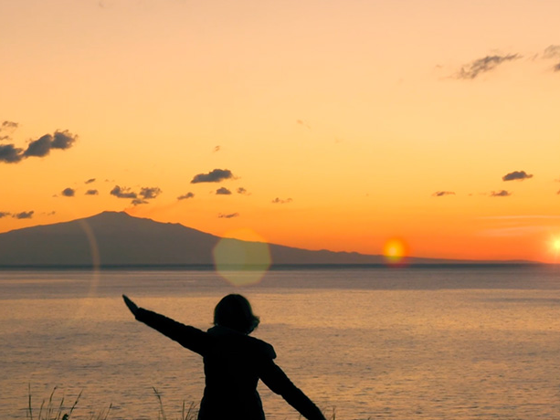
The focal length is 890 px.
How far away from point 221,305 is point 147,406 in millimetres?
31189

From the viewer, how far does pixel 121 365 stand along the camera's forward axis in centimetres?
5081

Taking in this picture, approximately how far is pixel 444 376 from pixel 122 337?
28650mm

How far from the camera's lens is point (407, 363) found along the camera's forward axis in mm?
54793

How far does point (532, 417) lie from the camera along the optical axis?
3766cm

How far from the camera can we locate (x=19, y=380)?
145 feet

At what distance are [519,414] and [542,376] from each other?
42.7ft

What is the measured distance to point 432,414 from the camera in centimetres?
3748

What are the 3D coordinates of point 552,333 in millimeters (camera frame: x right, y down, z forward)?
(23041, 10588, 79619)

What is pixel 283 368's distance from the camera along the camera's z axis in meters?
50.0

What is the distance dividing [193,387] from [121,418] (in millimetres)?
9372

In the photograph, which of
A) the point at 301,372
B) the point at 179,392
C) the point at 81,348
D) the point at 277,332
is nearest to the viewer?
the point at 179,392

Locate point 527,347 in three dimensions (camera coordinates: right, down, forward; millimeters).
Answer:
(17605, 9883, 66707)

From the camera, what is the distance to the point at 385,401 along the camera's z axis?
4029cm

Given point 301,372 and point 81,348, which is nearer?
point 301,372

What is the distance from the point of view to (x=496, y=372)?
169ft

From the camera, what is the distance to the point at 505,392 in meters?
44.6

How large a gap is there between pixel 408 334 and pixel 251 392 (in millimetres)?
69189

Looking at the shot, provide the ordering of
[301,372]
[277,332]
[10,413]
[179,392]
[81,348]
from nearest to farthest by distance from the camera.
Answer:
[10,413], [179,392], [301,372], [81,348], [277,332]

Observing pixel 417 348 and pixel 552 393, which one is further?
pixel 417 348

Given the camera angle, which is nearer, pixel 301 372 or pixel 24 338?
pixel 301 372

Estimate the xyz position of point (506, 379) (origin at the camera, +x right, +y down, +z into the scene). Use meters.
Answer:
(11.86, 8.97, 49.01)

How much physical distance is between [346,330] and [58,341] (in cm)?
2563
